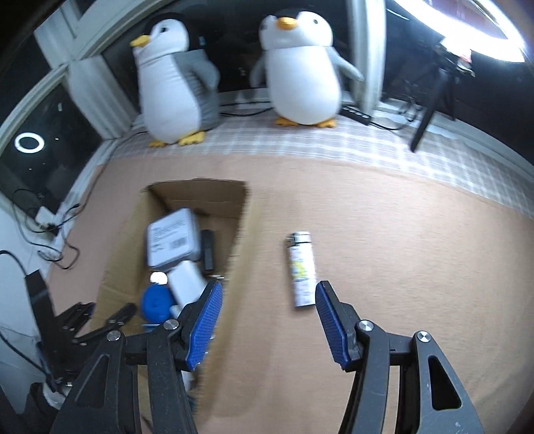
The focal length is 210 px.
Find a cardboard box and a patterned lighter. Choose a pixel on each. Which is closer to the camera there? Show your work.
Cardboard box: at (130, 240), depth ≈ 23.0 cm
Patterned lighter: at (300, 267), depth ≈ 20.9 cm
Depths: 20.9 < 23.0
Closer to the camera: patterned lighter
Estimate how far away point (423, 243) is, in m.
0.20
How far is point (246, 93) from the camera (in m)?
0.39
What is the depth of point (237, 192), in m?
0.21
